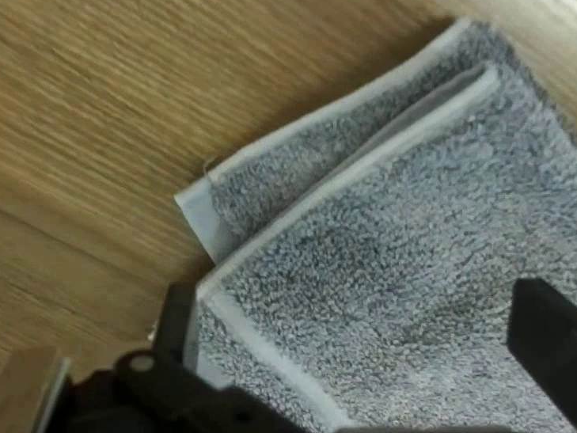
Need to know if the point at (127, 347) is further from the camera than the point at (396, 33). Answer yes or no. yes
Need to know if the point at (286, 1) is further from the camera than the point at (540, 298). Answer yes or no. yes
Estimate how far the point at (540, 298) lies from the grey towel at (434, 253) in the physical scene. 7.9 centimeters
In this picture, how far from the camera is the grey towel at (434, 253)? 22.8 centimeters
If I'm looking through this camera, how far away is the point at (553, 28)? 20.9 centimeters
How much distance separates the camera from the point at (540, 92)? 20.5 centimeters
